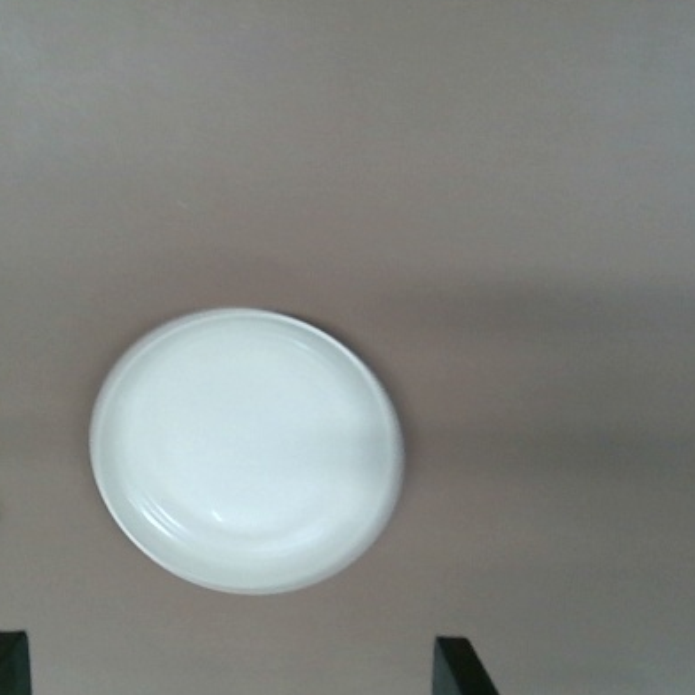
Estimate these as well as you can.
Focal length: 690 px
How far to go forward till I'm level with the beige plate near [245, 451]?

30.6 cm

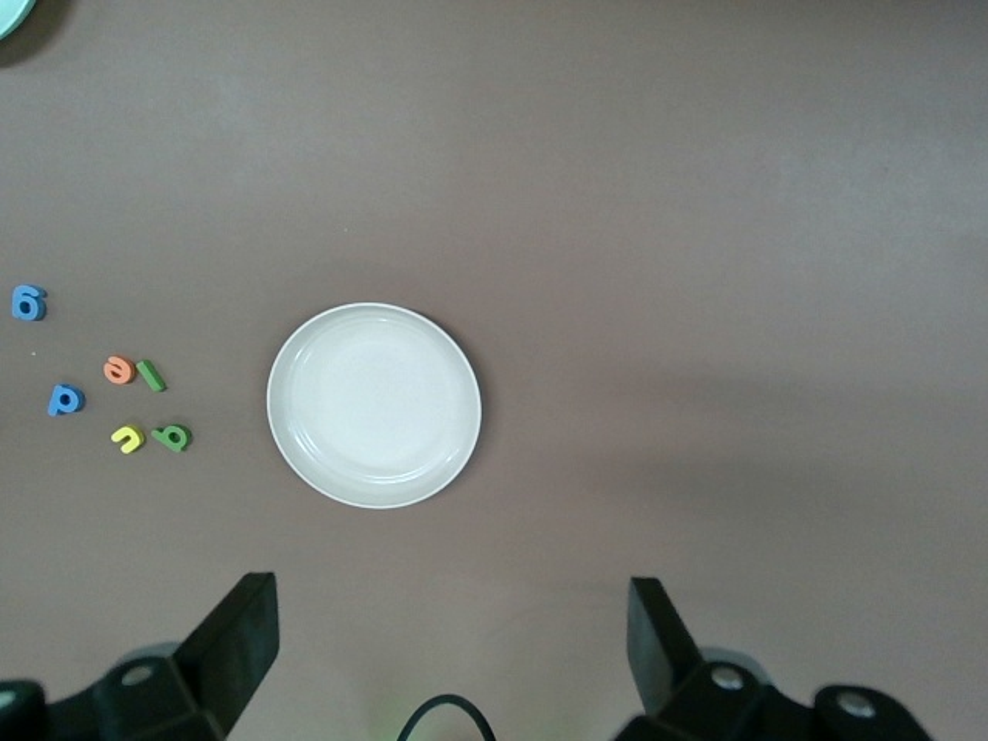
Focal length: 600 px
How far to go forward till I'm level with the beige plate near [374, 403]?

41.3 cm

